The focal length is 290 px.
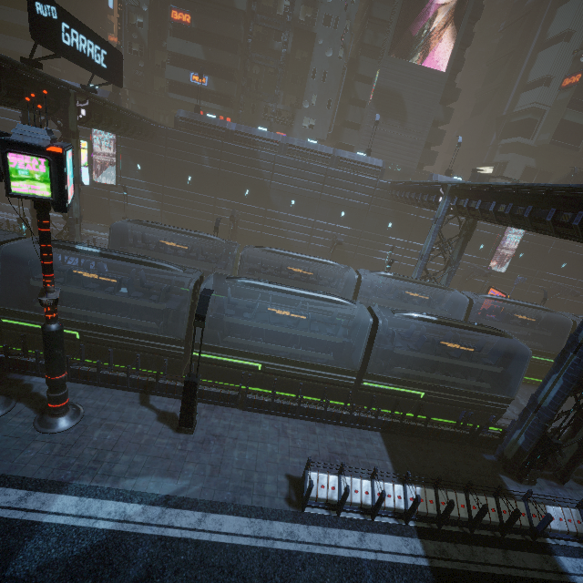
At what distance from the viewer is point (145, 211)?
34.5 metres

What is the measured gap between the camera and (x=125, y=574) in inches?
285

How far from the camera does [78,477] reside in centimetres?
902

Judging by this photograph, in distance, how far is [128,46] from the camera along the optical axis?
124 ft

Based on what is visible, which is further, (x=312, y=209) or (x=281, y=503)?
(x=312, y=209)

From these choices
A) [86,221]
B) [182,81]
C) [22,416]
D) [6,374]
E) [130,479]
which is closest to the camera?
[130,479]

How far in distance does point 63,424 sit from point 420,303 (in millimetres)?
20549

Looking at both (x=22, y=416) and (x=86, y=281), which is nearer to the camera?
(x=22, y=416)

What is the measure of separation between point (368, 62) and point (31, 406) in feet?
170

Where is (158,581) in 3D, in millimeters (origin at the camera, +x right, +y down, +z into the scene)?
(-3300, 7224, 7258)

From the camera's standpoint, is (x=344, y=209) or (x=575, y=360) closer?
(x=575, y=360)

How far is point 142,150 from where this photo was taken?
32156mm

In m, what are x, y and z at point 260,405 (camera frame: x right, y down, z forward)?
(-1.35, 5.06, 12.91)

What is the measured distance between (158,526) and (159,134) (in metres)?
34.9

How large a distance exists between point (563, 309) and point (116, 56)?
185 ft

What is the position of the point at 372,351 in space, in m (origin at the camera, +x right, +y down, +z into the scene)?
(3.82, 2.83, 13.83)

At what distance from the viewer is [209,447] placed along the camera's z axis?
1092cm

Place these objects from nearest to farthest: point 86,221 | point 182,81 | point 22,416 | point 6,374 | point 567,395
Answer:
point 22,416, point 567,395, point 6,374, point 86,221, point 182,81

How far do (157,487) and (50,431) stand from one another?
441 centimetres

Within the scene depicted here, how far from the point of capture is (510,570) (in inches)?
365

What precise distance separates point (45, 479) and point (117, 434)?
218 cm

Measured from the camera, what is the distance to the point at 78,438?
10.1 m

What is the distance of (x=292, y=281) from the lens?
1970 centimetres
